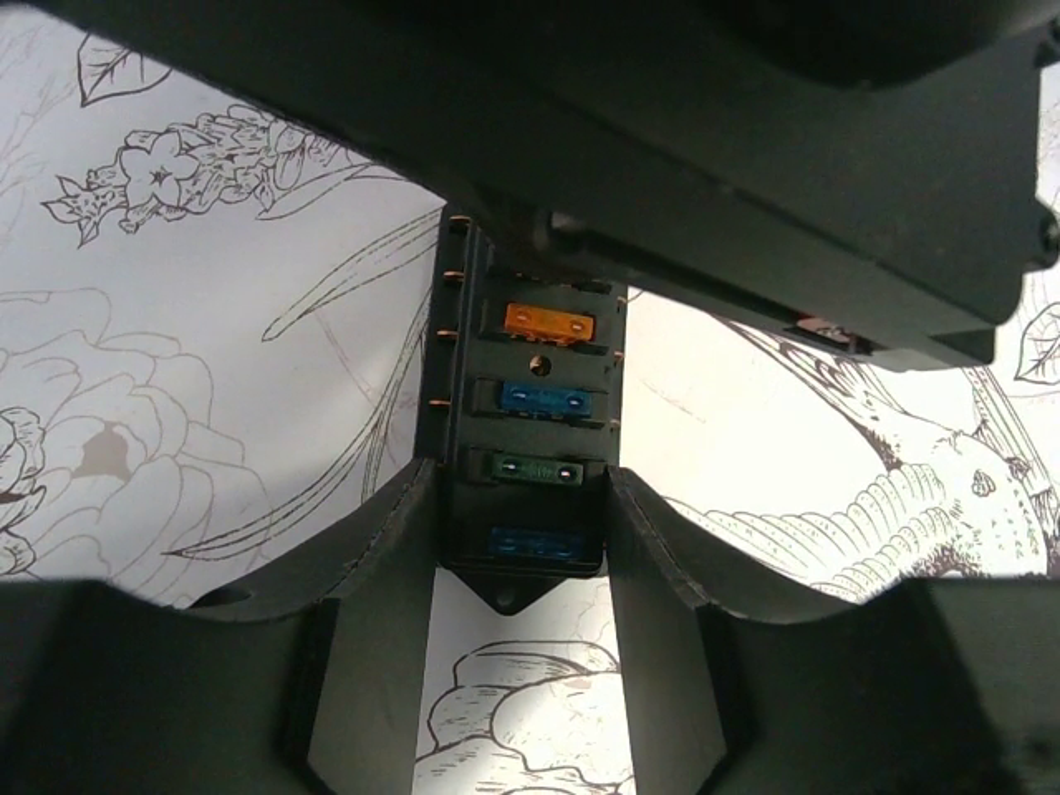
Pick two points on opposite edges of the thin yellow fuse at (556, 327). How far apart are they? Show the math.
Physical size ≈ 2.0 cm
Edges: (506, 318), (592, 334)
Apparent size = sqrt((592 - 506)^2 + (334 - 318)^2) = 87 px
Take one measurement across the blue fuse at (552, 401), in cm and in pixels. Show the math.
Physical size ≈ 2.0 cm
Edges: (500, 396), (589, 406)
Apparent size = sqrt((589 - 500)^2 + (406 - 396)^2) = 90 px
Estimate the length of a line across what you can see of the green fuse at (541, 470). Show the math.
Physical size ≈ 1.9 cm
Edges: (493, 466), (582, 475)
Apparent size = sqrt((582 - 493)^2 + (475 - 466)^2) = 89 px
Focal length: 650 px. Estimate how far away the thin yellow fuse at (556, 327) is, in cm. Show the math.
Depth = focal length * physical size / apparent size = 650 * 2.0 / 87 = 14.9 cm
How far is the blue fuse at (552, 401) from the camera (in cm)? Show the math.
Depth = focal length * physical size / apparent size = 650 * 2.0 / 90 = 14.4 cm
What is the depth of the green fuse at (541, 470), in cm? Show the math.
Depth = focal length * physical size / apparent size = 650 * 1.9 / 89 = 13.9 cm
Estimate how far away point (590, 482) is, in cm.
14.0
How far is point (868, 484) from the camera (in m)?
0.190
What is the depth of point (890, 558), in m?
0.188
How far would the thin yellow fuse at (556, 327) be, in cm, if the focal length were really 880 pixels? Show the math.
Depth = focal length * physical size / apparent size = 880 * 2.0 / 87 = 20.2 cm
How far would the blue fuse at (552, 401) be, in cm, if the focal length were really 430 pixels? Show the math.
Depth = focal length * physical size / apparent size = 430 * 2.0 / 90 = 9.6 cm
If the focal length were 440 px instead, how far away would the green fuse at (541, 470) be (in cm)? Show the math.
Depth = focal length * physical size / apparent size = 440 * 1.9 / 89 = 9.4 cm
